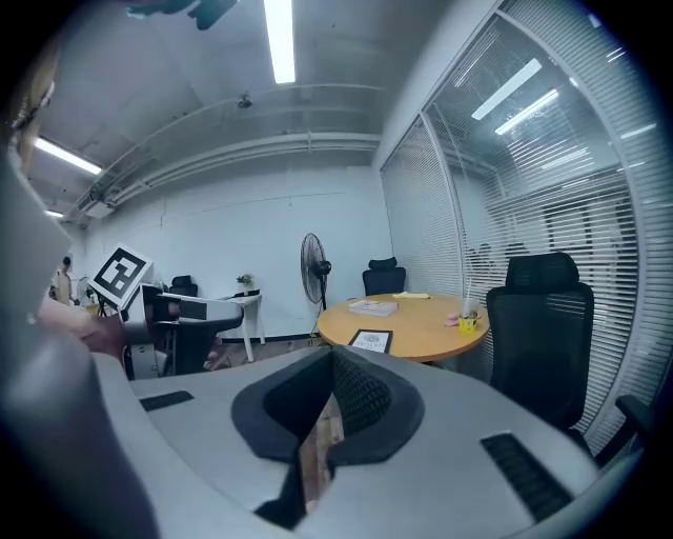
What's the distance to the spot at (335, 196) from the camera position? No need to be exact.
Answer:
Close to 229 cm.
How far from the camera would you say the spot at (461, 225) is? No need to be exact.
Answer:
The depth is 99 cm.
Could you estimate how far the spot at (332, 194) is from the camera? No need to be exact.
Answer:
The camera is 229 cm from the spot at (332, 194).
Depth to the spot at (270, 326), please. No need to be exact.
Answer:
218 cm.
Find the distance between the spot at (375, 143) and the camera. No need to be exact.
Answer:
198 cm.
